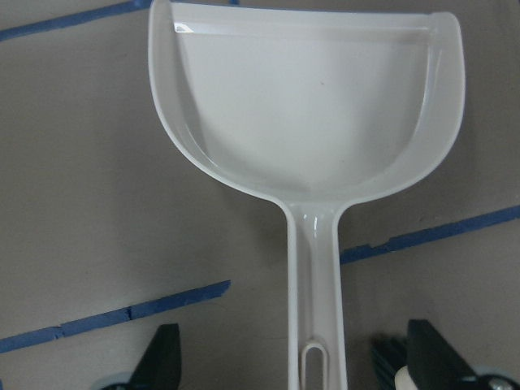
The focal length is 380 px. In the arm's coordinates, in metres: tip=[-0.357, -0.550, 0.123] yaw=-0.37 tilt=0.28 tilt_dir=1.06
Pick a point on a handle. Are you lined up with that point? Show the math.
Handle: pixel (317, 337)
Spot straight below the gripper: (274, 299)
Error right in the image ≈ 0.019 m
Error up in the image ≈ -0.012 m
Image right, in the arm's axes = (cos(yaw), sin(yaw)) = (cos(-0.37), sin(-0.37)) = (0.932, -0.362)
Image up, in the arm's axes = (-sin(yaw), cos(yaw)) = (0.362, 0.932)
Move = error right × image right + error up × image up = 0.019 × (0.932, -0.362) + (-0.012) × (0.362, 0.932) = (0.013, -0.018) m
Goal = tip + move = (-0.357, -0.550) + (0.013, -0.018) = (-0.344, -0.568) m
Distance to move = √(0.013² + (-0.018)²) = 0.022 m
Lined up (within 0.02 m)? 0.022 ≥ 0.02, so no
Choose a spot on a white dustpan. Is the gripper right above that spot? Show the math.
White dustpan: pixel (318, 113)
Spot straight below the gripper: (274, 299)
Error right in the image ≈ 0.038 m
Error up in the image ≈ 0.145 m
Image right, in the arm's axes = (cos(yaw), sin(yaw)) = (cos(-0.37), sin(-0.37)) = (0.932, -0.362)
Image up, in the arm's axes = (-sin(yaw), cos(yaw)) = (0.362, 0.932)
Move = error right × image right + error up × image up = 0.038 × (0.932, -0.362) + 0.145 × (0.362, 0.932) = (0.088, 0.121) m
Goal = tip + move = (-0.357, -0.550) + (0.088, 0.121) = (-0.269, -0.429) m
Distance to move = √(0.088² + 0.121²) = 0.150 m
Lined up (within 0.02 m)? 0.150 ≥ 0.02, so no
